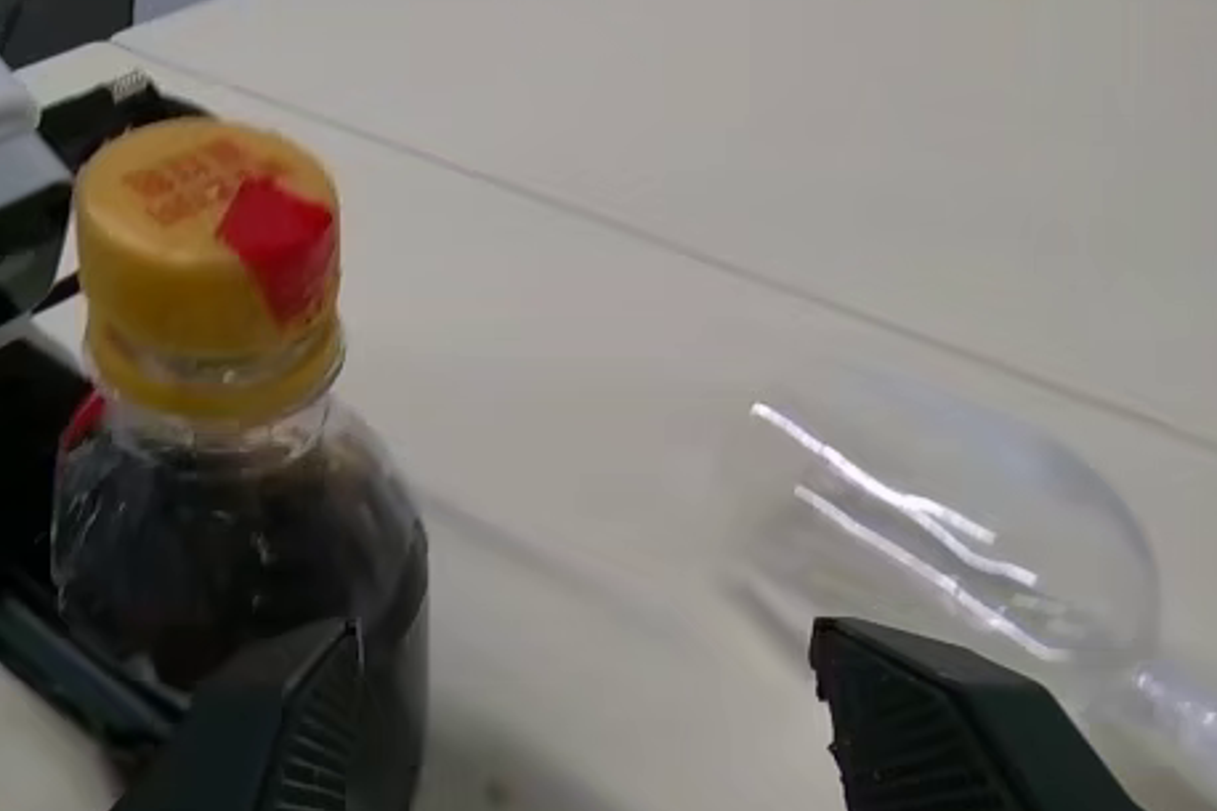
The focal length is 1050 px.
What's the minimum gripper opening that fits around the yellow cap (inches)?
1.1

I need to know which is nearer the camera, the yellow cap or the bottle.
yellow cap

